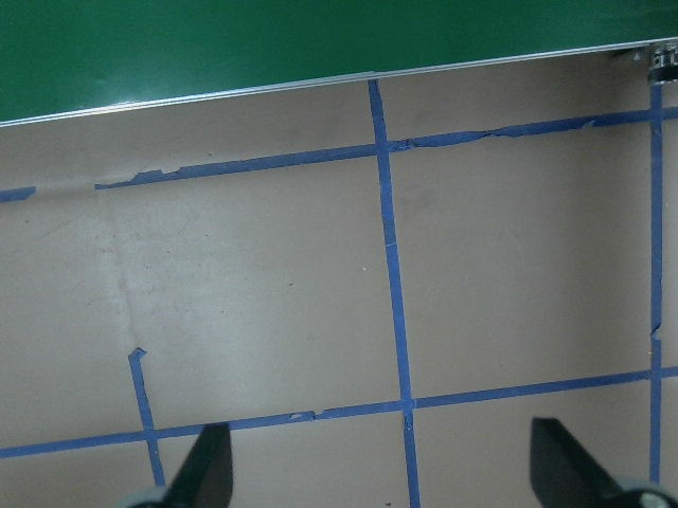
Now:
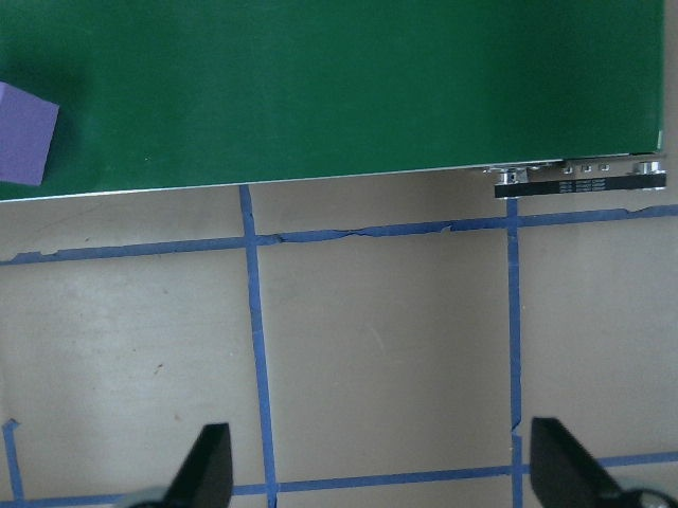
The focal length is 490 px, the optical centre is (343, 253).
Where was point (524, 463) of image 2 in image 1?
[664, 366]
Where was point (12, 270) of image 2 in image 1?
[132, 191]
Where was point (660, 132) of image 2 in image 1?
out of view
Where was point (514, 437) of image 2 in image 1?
[654, 341]
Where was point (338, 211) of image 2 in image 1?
[474, 110]
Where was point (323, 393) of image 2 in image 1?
[459, 305]
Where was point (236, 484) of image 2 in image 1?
[370, 402]
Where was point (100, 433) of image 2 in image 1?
[230, 357]
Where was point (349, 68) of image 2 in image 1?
out of view
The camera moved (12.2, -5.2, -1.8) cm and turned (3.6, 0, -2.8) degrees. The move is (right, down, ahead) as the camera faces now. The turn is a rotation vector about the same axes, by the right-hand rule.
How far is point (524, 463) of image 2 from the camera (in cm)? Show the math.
In image 1: (664, 366)
Lens distortion: small
Corrected for the turn = (664, 366) rotated by (-3.6, 0, 2.8) degrees = (663, 415)
Parallax in x = 663 - 524 = 139 px
Pixels from centre = 663 - 343 = 320 px
Depth = (focal length * move right - pixels from centre * move ahead) / parallax = (490 * 12.2 - 320 * (-1.8)) / 139 = (5978 - (-576)) / 139 = 6554 / 139 = 47.2 cm
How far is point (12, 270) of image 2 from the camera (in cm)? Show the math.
In image 1: (132, 191)
Lens distortion: small
Corrected for the turn = (132, 191) rotated by (-3.6, 0, 2.8) degrees = (136, 212)
Parallax in x = 136 - 12 = 124 px
Pixels from centre = 136 - 343 = -207 px
Depth = (focal length * move right - pixels from centre * move ahead) / parallax = (490 * 12.2 - (-207) * (-1.8)) / 124 = (5978 - 372.6) / 124 = 5605.4 / 124 = 45.2 cm
